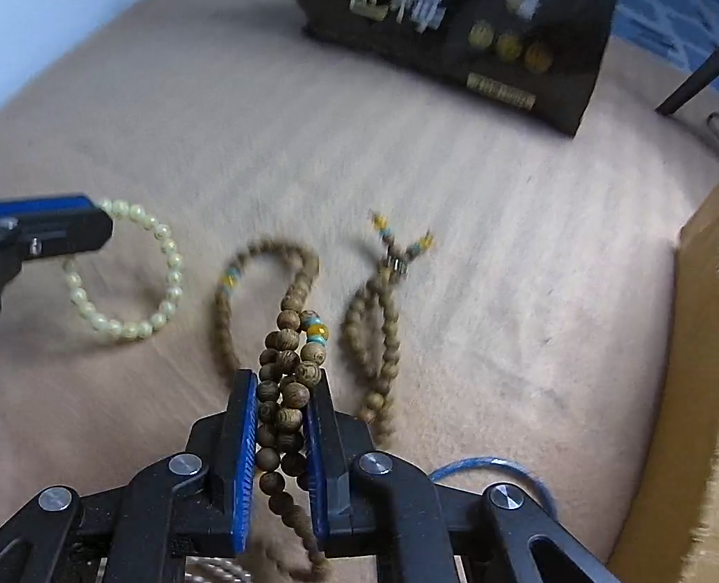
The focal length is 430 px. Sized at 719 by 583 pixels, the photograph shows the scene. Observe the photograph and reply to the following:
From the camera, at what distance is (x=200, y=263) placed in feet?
0.636

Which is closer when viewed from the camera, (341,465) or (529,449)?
(341,465)

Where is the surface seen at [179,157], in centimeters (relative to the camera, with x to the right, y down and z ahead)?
(-10.7, -8.1, 23.1)

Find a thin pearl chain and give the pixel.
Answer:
(233, 581)

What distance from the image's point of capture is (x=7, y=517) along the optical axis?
126 millimetres

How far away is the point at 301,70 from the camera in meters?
0.276

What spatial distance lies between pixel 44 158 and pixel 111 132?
0.059m

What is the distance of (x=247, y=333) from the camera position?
0.579 ft

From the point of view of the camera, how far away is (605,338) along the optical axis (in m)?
0.175

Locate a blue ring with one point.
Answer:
(496,469)

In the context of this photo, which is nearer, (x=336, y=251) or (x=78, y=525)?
(x=78, y=525)

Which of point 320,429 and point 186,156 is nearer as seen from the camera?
point 320,429

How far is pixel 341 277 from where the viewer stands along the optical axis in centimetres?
19.0

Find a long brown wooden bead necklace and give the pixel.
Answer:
(288, 365)

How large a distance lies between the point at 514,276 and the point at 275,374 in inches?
4.92

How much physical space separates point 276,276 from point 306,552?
0.118 m

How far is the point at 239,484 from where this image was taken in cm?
7.3

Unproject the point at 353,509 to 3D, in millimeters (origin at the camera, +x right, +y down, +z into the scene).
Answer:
(0, 40, 72)

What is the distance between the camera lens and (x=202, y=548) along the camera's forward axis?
63 mm

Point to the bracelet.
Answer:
(141, 327)

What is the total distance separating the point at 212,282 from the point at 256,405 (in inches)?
3.79
